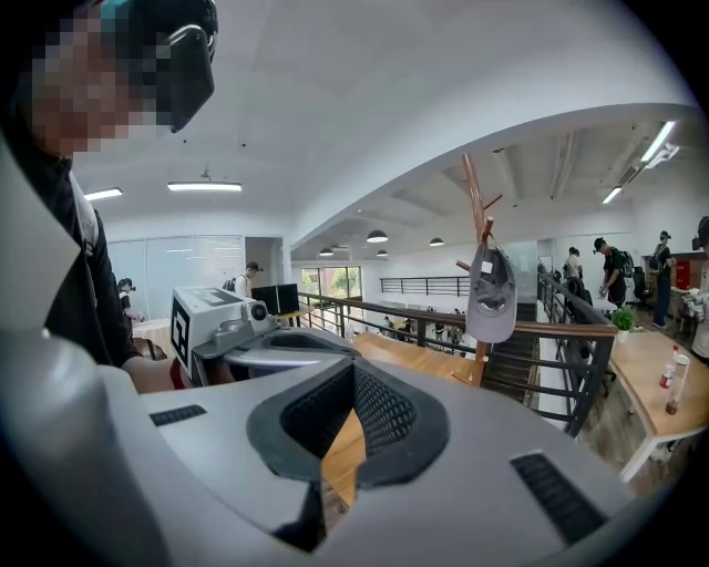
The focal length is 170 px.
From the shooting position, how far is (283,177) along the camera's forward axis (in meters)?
3.216

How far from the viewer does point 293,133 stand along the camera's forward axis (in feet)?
6.909

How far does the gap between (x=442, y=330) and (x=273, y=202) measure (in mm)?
8006

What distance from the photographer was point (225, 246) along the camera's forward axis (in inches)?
116.60

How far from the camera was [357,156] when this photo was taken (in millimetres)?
1703

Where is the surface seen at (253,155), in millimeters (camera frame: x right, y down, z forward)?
(-1894, -2285, 2367)

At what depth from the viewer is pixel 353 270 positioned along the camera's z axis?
7907 mm

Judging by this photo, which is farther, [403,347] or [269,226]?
[269,226]

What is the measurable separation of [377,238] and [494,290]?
141.73 inches

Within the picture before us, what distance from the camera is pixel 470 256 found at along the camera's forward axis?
5616 millimetres

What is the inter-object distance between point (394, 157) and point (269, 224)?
3172 millimetres

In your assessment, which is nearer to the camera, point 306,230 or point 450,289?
point 306,230

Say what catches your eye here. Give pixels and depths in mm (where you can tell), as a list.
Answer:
- brown wooden coat stand (475,194): 435 mm
- dark railing (554,333)
- light wooden table (415,356): 1072 mm

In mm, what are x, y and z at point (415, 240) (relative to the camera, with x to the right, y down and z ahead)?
(2590, -1706, 6974)

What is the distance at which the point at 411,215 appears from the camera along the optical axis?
5.733 meters

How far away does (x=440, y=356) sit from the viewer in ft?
3.356

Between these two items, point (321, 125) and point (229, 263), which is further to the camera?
point (229, 263)

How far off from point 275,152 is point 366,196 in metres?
2.284
